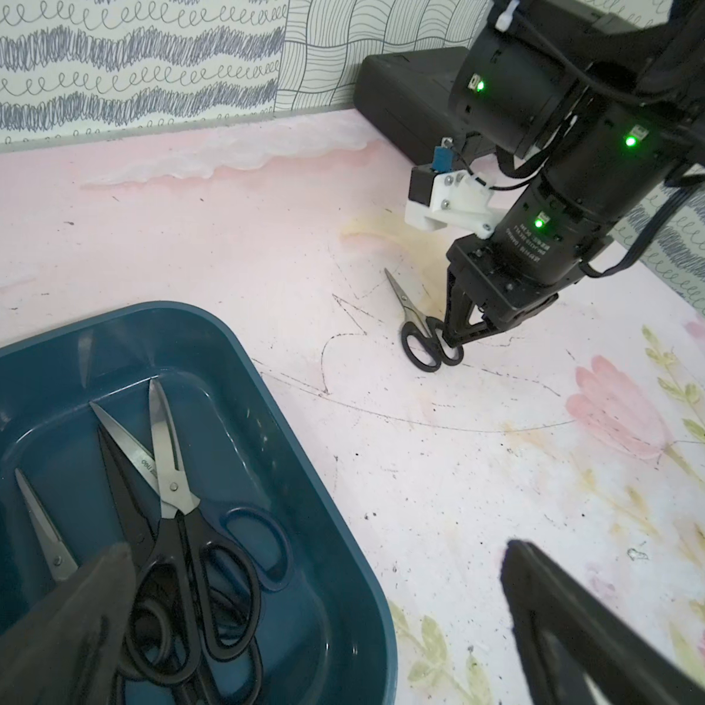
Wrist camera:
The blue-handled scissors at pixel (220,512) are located 7 inches from the end effector's fingertips.
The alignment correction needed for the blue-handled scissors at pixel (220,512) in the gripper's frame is 2 inches left and 4 inches down.
